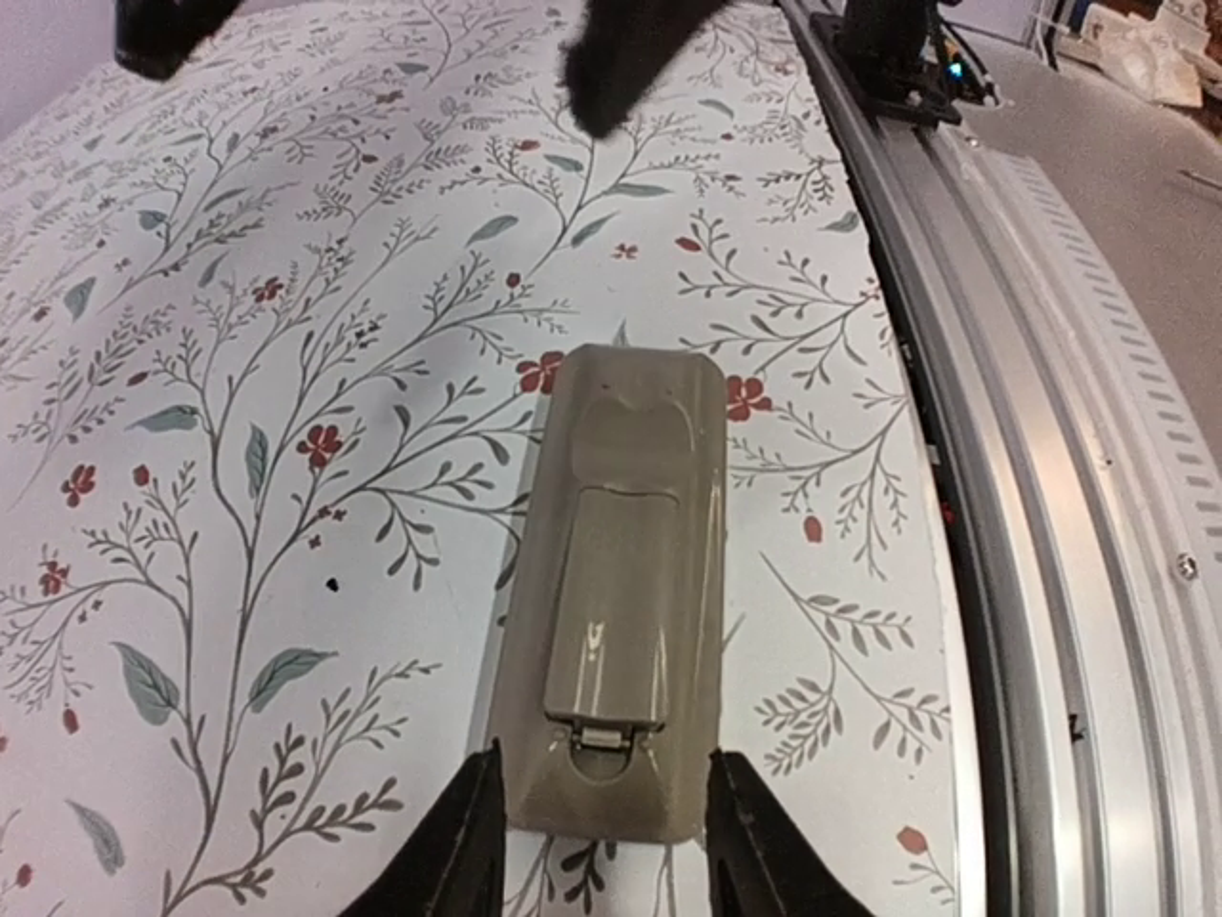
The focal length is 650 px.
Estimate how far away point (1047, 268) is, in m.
0.252
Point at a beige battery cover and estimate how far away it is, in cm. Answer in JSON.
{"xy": [604, 715], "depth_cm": 11.8}
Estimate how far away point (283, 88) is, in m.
0.357
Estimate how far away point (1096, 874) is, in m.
0.111
